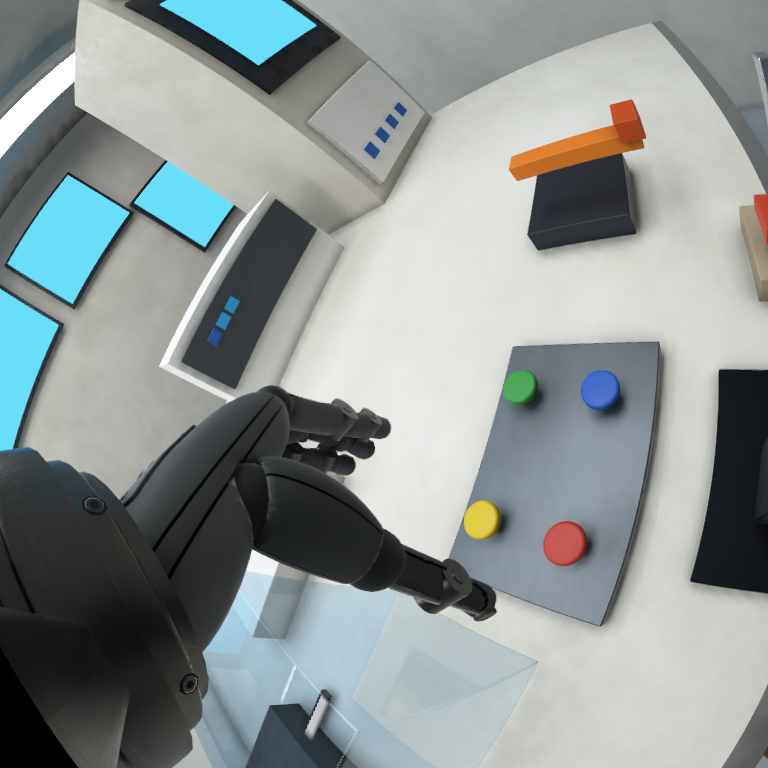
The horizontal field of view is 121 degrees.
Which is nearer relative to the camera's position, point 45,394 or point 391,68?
point 391,68

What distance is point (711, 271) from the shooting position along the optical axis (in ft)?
0.974

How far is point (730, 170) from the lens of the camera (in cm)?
29.0

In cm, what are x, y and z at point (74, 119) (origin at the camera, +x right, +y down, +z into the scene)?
(-289.6, -247.5, 182.6)

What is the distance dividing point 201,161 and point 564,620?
162.5 centimetres

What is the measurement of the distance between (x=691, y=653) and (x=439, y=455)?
407 millimetres

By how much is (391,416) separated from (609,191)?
0.509 m

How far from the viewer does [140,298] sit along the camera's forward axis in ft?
8.204

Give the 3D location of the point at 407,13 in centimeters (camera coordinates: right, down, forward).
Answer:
(14.4, -227.8, 138.7)

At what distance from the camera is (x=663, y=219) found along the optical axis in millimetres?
368

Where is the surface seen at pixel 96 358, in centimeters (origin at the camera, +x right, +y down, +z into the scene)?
(-232.2, -20.6, 227.9)

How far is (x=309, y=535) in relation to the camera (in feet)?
0.244

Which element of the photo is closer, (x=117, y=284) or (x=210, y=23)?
(x=210, y=23)

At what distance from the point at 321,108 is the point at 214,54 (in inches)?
15.39

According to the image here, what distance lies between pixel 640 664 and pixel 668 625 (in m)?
0.045

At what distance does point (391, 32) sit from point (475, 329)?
2.399 m

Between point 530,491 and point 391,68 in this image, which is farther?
point 391,68

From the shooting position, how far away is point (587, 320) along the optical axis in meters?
0.415

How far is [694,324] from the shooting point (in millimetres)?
301

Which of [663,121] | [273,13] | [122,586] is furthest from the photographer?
[273,13]

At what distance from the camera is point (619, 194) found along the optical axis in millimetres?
396

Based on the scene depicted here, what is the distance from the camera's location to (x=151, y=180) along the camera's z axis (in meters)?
2.380

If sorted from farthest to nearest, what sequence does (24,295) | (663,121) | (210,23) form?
(24,295) → (210,23) → (663,121)
